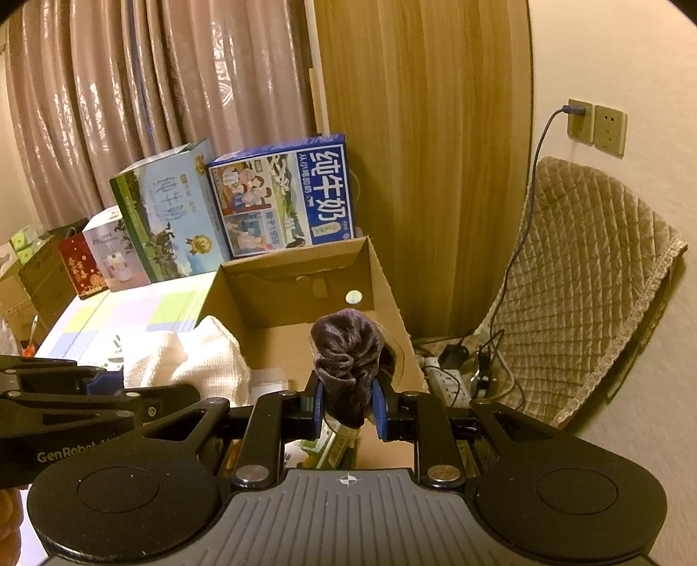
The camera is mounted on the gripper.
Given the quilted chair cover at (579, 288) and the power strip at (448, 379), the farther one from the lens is the power strip.
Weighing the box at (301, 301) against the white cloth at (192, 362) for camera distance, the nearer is the white cloth.
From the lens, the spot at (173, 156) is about 50.4 centimetres away.
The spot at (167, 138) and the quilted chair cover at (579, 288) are 164.1 centimetres apart.
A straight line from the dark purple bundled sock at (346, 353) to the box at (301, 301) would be 35.1 centimetres long.
